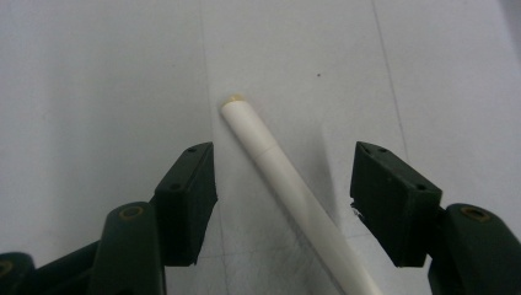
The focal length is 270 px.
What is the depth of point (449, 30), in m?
0.144
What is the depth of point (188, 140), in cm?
12.3
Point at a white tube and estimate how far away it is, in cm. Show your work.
Pixel: (325, 236)
Endpoints: (286, 208), (311, 191)
Apparent span = √((311 - 286)² + (208 - 191)²) = 30 px
Real span ≈ 1.3 cm
Depth = focal length · real span / apparent span = 270 · 1.3 / 30 = 11.7 cm
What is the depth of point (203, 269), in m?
0.114
